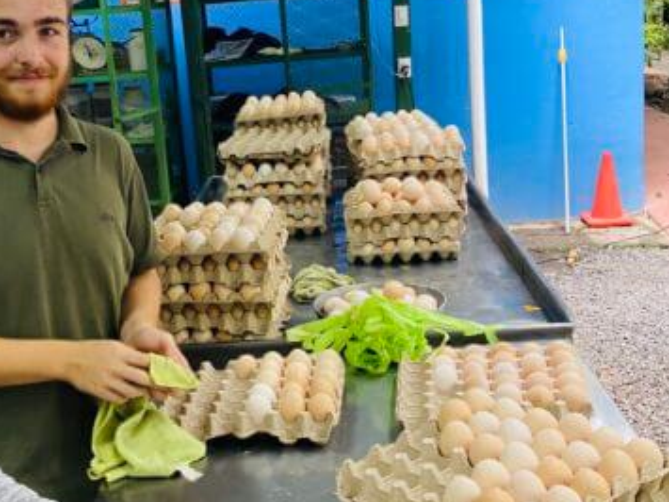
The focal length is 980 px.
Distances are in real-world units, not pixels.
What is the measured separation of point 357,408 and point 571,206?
26.8 feet

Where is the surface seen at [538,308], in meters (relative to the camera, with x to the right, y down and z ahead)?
(0.79, 0.22, 3.90)

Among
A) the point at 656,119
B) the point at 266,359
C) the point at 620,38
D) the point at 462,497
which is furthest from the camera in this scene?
the point at 656,119

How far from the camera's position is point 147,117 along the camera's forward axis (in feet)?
31.1

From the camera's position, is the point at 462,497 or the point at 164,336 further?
the point at 164,336

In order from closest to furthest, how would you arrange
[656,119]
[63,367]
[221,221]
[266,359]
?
[63,367], [266,359], [221,221], [656,119]

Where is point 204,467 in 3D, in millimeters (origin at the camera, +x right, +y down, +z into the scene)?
(-348, 575, 2599)

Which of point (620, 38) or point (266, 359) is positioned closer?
point (266, 359)

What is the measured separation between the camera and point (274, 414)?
2702 mm

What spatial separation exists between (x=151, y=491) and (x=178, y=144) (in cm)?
828

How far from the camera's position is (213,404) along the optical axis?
114 inches

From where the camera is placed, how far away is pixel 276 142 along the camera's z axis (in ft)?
17.1

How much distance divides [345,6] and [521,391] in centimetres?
799

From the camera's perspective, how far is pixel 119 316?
108 inches

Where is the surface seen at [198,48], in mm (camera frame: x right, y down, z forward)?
(-1331, -1983, 9464)

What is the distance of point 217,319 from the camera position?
3.64 metres

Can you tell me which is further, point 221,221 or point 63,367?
point 221,221

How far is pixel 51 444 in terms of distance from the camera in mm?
2532

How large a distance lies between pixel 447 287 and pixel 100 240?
1969 mm

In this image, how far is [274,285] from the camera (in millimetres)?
3716

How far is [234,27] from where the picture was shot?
1030 centimetres

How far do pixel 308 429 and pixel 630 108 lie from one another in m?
8.59

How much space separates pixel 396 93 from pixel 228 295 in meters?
6.33
